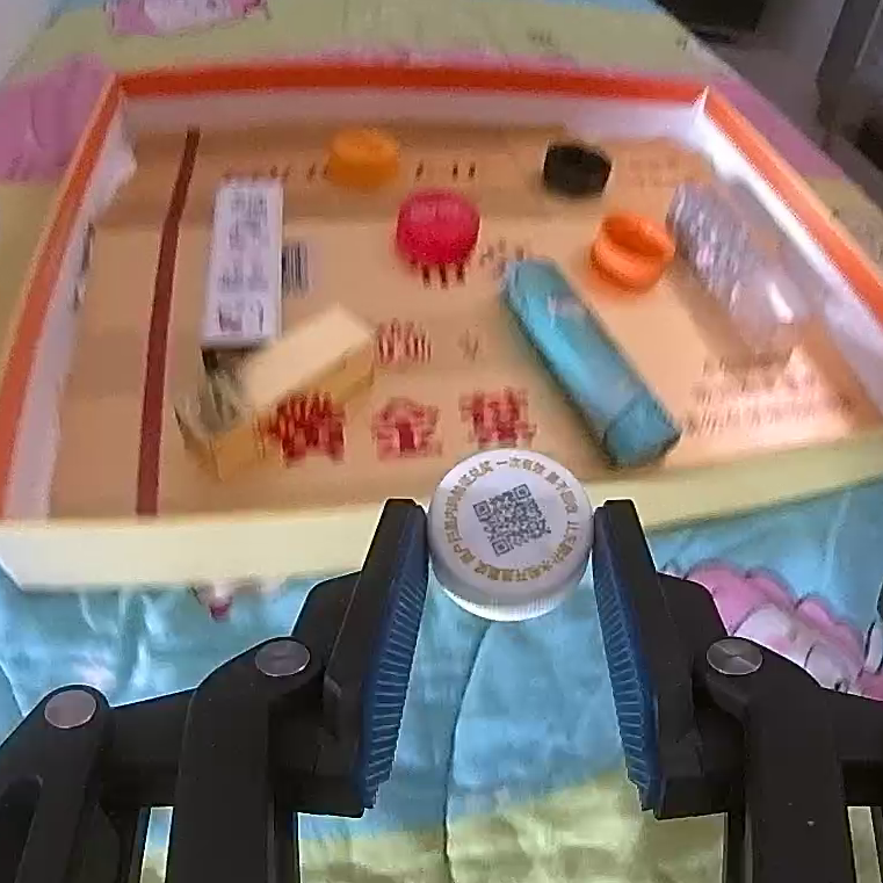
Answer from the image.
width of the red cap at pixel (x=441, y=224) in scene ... 1 inch
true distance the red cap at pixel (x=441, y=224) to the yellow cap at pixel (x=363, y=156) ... 2 inches
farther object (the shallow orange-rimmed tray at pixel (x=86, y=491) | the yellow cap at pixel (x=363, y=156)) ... the yellow cap
